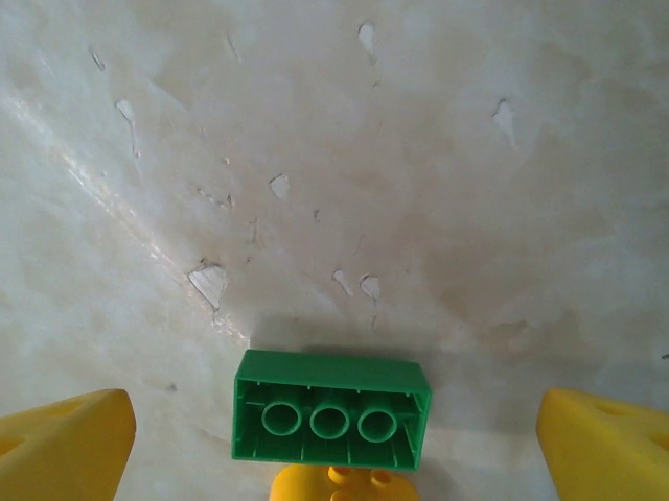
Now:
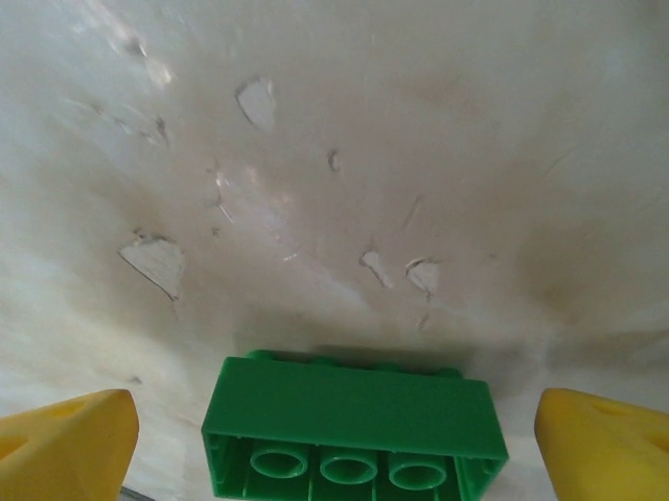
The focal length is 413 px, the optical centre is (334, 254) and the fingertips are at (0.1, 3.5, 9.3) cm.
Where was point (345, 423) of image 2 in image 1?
[327, 375]
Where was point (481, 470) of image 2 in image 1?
[416, 407]
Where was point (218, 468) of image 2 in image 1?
[239, 423]
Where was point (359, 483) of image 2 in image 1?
[337, 438]
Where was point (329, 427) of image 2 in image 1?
[317, 376]
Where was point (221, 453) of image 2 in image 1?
[242, 408]
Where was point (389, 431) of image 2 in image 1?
[356, 378]
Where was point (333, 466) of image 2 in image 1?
[320, 417]
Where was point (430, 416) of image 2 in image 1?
[382, 373]
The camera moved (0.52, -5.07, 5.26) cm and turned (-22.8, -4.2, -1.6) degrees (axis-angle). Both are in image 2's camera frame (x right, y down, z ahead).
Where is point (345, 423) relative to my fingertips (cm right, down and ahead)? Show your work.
In image 1: (327, 375)
Lens distortion: small
Corrected for the turn = (327, 375) rotated by (22.8, 4.2, 1.6) degrees = (356, 207)
Parallax in y = 207 − 423 = -216 px
Pixels from centre = 207 − 254 = -47 px
Depth = (focal length × move down − pixels from centre × move ahead) ÷ parallax = (413 × (-5.07) − (-47) × 5.26) ÷ (-216) = (-2093.91 − (-247.22)) ÷ (-216) = -1846.69 ÷ (-216) = 8.5 cm
Right of the camera = (x − centre x) × depth ÷ focal length = (345 − 334) × 8.5 ÷ 413 = 0.2 cm
Down from the camera = (y − centre y) × depth ÷ focal length = (423 − 254) × 8.5 ÷ 413 = 3.5 cm
From the fingertips = (right, down, depth) − fingertips = (0.2, 3.5, 8.5) − (0.1, 3.5, 9.3) = (0.1, 0.0, -0.8) cm
Between the fingers? yes
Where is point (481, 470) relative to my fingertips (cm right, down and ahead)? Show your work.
In image 1: (416, 407)
Lens distortion: small
Corrected for the turn = (416, 407) rotated by (22.8, 4.2, 1.6) degrees = (440, 240)
Parallax in y = 240 − 470 = -230 px
Pixels from centre = 240 − 254 = -14 px
Depth = (focal length × move down − pixels from centre × move ahead) ÷ parallax = (413 × (-5.07) − (-14) × 5.26) ÷ (-230) = (-2093.91 − (-73.64)) ÷ (-230) = -2020.27 ÷ (-230) = 8.8 cm
Right of the camera = (x − centre x) × depth ÷ focal length = (481 − 334) × 8.8 ÷ 413 = 3.1 cm
Down from the camera = (y − centre y) × depth ÷ focal length = (470 − 254) × 8.8 ÷ 413 = 4.6 cm
From the fingertips = (right, down, depth) − fingertips = (3.1, 4.6, 8.8) − (0.1, 3.5, 9.3) = (3.0, 1.1, -0.5) cm
Between the fingers? maybe
